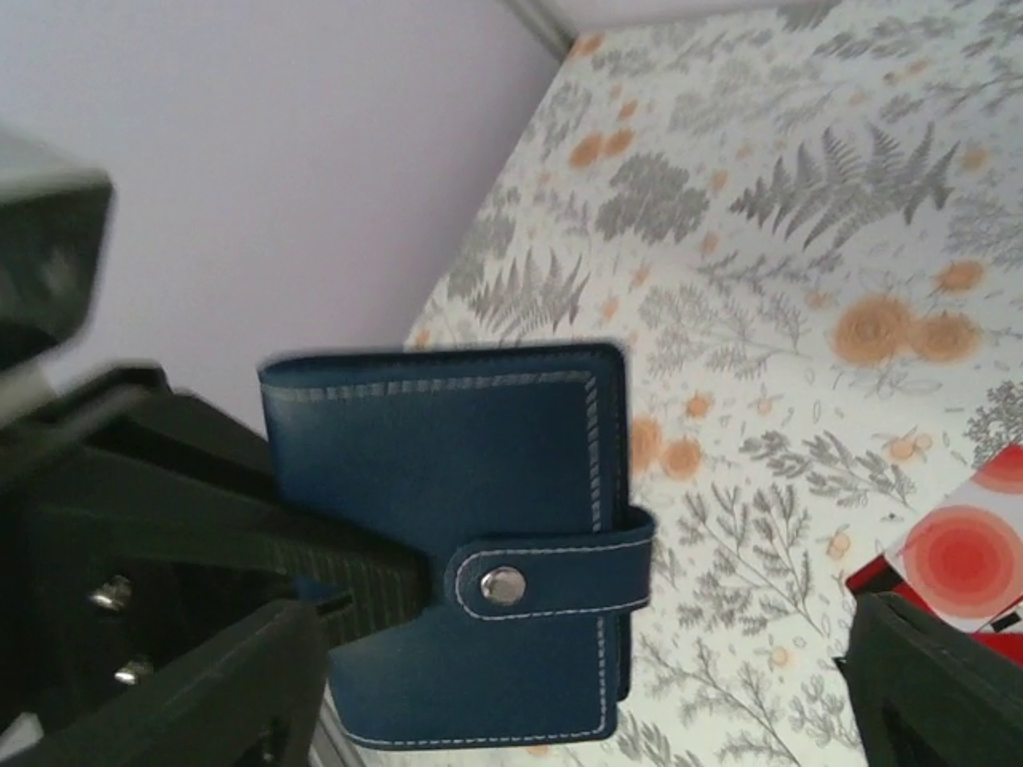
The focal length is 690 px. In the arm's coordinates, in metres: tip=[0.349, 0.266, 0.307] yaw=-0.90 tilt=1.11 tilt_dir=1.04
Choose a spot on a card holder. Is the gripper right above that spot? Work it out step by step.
Card holder: pixel (454, 448)
Going straight down, the gripper lands at: (1001, 749)
Gap right in the picture ≈ -0.043 m
Gap up in the picture ≈ 0.044 m
Picture right, in the arm's axes = (cos(yaw), sin(yaw)) = (cos(-0.90), sin(-0.90)) = (0.622, -0.783)
Picture up, in the arm's axes = (-sin(yaw), cos(yaw)) = (0.783, 0.622)
Move = gap right · picture right + gap up · picture up = -0.043 · (0.622, -0.783) + 0.044 · (0.783, 0.622) = (0.008, 0.061) m
Goal = tip + move = (0.349, 0.266) + (0.008, 0.061) = (0.357, 0.327) m
Length of the move = √(0.008² + 0.061²) = 0.062 m
Lined up (within 0.02 m)? 0.062 ≥ 0.02, so no
